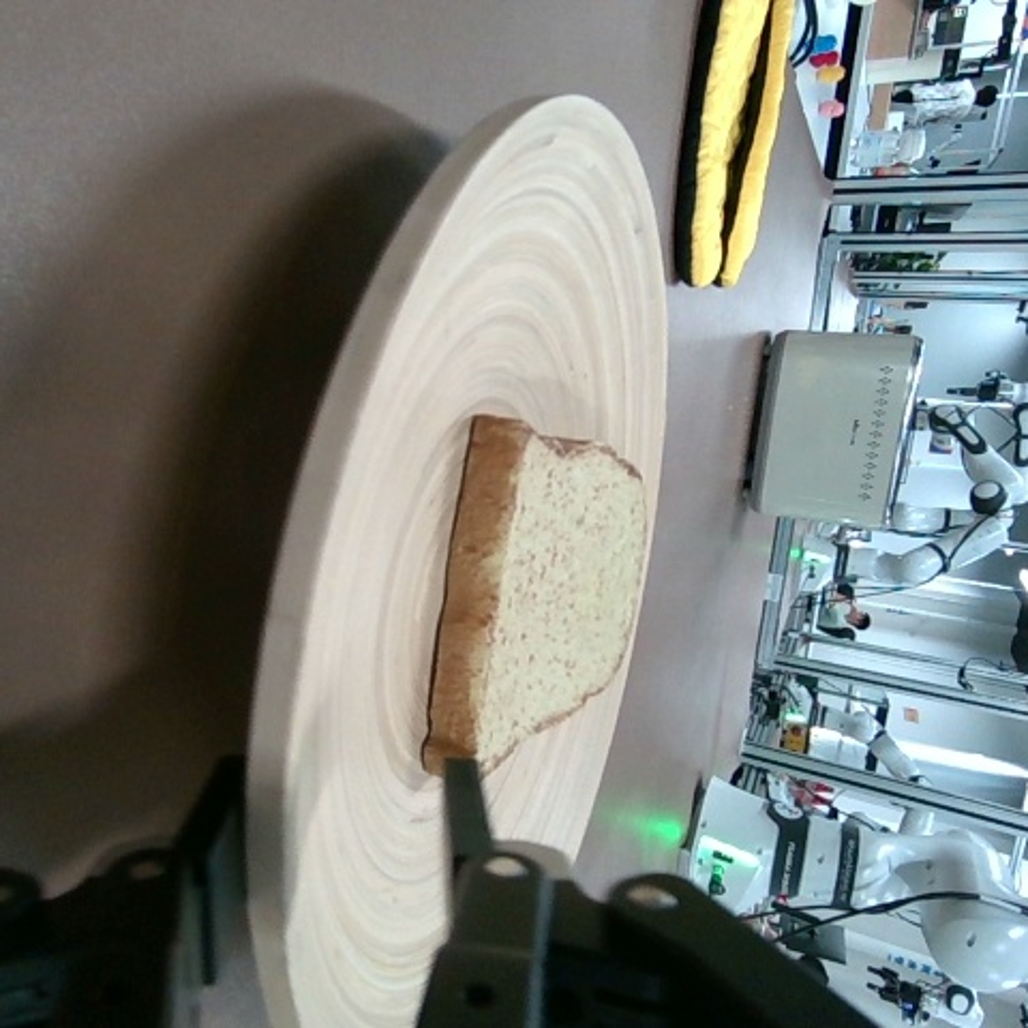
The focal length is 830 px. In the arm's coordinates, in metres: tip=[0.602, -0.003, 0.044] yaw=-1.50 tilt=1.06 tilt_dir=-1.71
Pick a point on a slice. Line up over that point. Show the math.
Slice: at (549, 536)
Where the gripper would land: (170, 772)
Offset right in the image ≈ 0.151 m
Offset up in the image ≈ 0.020 m
Image right, in the arm's axes = (cos(yaw), sin(yaw)) = (cos(-1.50), sin(-1.50)) = (0.071, -0.997)
Image up, in the arm's axes = (-sin(yaw), cos(yaw)) = (0.997, 0.071)
Move = offset right * image right + offset up * image up = 0.151 * (0.071, -0.997) + 0.020 * (0.997, 0.071) = (0.031, -0.149) m
New position = tip + move = (0.602, -0.003) + (0.031, -0.149) = (0.633, -0.152) m
Length of the move = sqrt(0.031^2 + (-0.149)^2) = 0.152 m
Lined up already (within 0.02 m)? 0.152 >= 0.02, so no
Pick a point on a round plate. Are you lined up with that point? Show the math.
Round plate: at (515, 298)
Where the gripper would land: (170, 772)
Offset right in the image ≈ 0.130 m
Offset up in the image ≈ 0.101 m
Image right, in the arm's axes = (cos(yaw), sin(yaw)) = (cos(-1.50), sin(-1.50)) = (0.071, -0.997)
Image up, in the arm's axes = (-sin(yaw), cos(yaw)) = (0.997, 0.071)
Move = offset right * image right + offset up * image up = 0.130 * (0.071, -0.997) + 0.101 * (0.997, 0.071) = (0.110, -0.122) m
New position = tip + move = (0.602, -0.003) + (0.110, -0.122) = (0.712, -0.125) m
Length of the move = sqrt(0.110^2 + (-0.122)^2) = 0.164 m
Lined up (within 0.02 m)? 0.164 >= 0.02, so no
